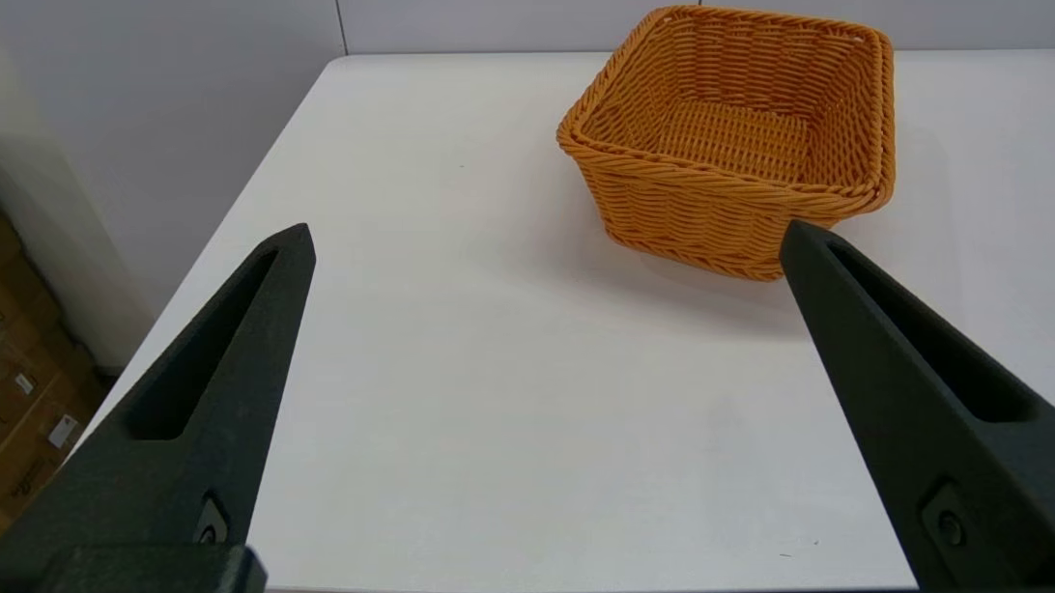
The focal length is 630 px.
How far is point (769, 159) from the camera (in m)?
0.52
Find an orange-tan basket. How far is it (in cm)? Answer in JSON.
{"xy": [733, 138], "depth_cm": 54.1}
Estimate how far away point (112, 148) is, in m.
0.80
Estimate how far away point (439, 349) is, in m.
0.37
